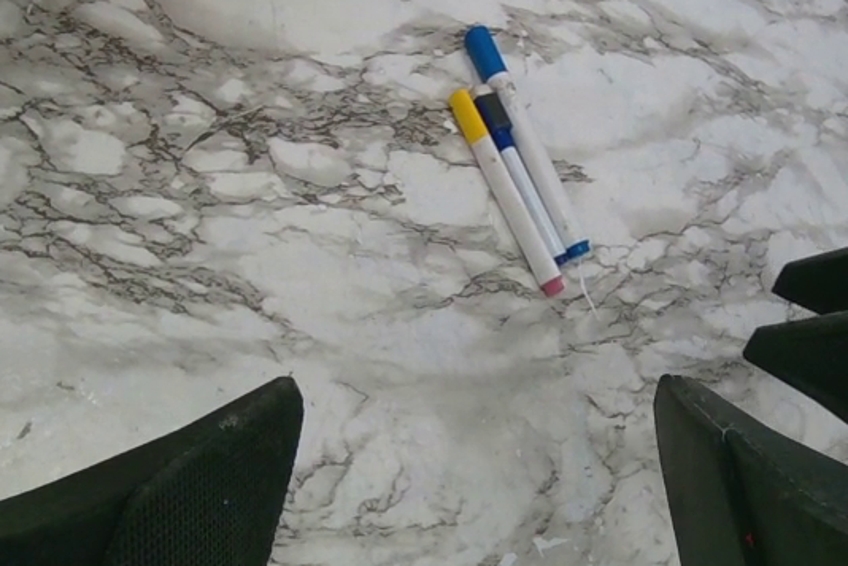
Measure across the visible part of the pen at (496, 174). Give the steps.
Actual span ≈ 12.3 cm
Opposite edges: (454, 92), (557, 293)
Span in pixels = sqrt((557 - 454)^2 + (293 - 92)^2) = 226 px
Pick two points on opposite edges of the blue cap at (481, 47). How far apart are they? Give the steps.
Actual span ≈ 3.0 cm
Opposite edges: (471, 28), (494, 73)
Span in pixels = sqrt((494 - 471)^2 + (73 - 28)^2) = 51 px
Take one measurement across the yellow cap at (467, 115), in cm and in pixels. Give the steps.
Actual span ≈ 2.8 cm
Opposite edges: (456, 93), (479, 138)
Span in pixels = sqrt((479 - 456)^2 + (138 - 93)^2) = 51 px
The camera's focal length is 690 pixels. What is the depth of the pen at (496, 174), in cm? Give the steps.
Depth = focal length * actual span / span in pixels = 690 * 12.3 / 226 = 37.6 cm
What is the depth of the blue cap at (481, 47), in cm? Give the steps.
Depth = focal length * actual span / span in pixels = 690 * 3.0 / 51 = 40.6 cm
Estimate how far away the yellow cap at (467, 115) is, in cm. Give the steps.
Depth = focal length * actual span / span in pixels = 690 * 2.8 / 51 = 37.9 cm
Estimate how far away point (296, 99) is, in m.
0.339
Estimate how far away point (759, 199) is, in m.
0.482
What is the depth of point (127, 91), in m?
0.303
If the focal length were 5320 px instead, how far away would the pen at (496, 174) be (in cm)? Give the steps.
Depth = focal length * actual span / span in pixels = 5320 * 12.3 / 226 = 289.5 cm
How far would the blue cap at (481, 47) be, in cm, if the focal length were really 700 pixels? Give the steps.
Depth = focal length * actual span / span in pixels = 700 * 3.0 / 51 = 41.2 cm
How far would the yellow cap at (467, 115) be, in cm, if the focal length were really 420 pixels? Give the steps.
Depth = focal length * actual span / span in pixels = 420 * 2.8 / 51 = 23.1 cm
